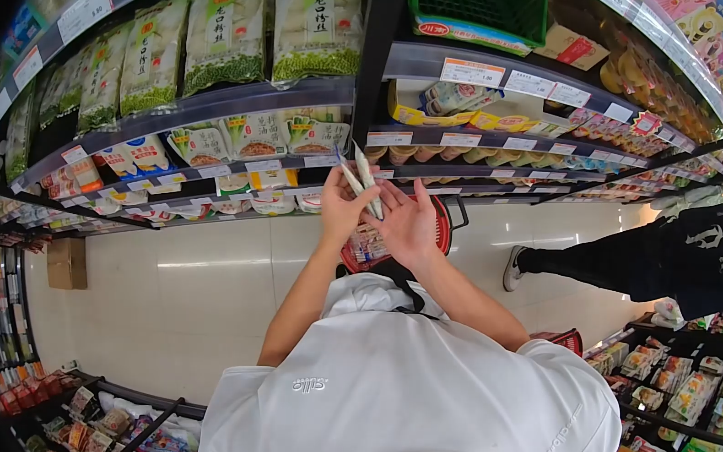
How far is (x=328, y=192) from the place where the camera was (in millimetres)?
435

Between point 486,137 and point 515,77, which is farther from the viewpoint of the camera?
point 486,137

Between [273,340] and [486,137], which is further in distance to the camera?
[486,137]

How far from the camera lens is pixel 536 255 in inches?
48.75

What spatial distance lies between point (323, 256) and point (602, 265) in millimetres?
1215

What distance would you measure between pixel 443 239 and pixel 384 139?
2.282 ft

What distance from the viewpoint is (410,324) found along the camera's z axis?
376 millimetres

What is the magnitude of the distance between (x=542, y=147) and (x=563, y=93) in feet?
0.966

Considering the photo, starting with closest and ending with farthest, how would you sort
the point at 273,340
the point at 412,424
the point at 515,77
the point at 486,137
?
the point at 412,424
the point at 515,77
the point at 273,340
the point at 486,137

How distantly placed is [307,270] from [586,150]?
2.692 ft

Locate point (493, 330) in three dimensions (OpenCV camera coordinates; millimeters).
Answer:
(205, 167, 388)

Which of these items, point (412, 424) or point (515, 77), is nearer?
point (412, 424)

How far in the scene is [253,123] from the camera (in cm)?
54.5

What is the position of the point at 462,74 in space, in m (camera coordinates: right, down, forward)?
(0.136, -0.213, 0.333)

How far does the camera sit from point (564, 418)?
147 mm

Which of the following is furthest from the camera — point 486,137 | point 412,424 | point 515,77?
point 486,137

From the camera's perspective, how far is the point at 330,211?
0.436m

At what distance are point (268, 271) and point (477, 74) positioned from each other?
1.281 m

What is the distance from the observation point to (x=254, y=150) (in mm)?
605

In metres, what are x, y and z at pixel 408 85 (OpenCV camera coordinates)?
(0.091, -0.290, 0.521)

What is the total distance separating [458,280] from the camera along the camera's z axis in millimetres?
409

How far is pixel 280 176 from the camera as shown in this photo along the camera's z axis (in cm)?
85.8

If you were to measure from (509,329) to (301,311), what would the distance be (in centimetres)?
33.8
